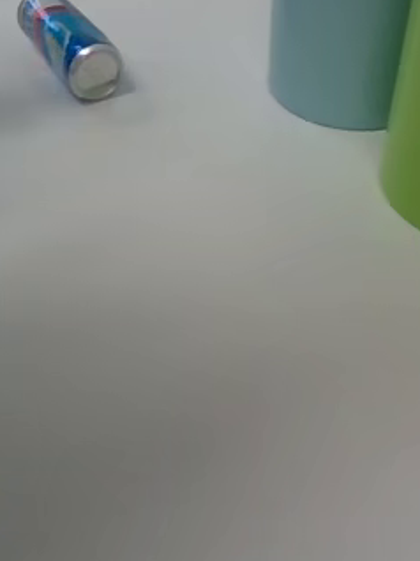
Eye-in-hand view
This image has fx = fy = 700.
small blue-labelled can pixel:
<71, 44>
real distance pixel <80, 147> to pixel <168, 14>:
25 centimetres
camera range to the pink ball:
not in this picture
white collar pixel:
white collar not found
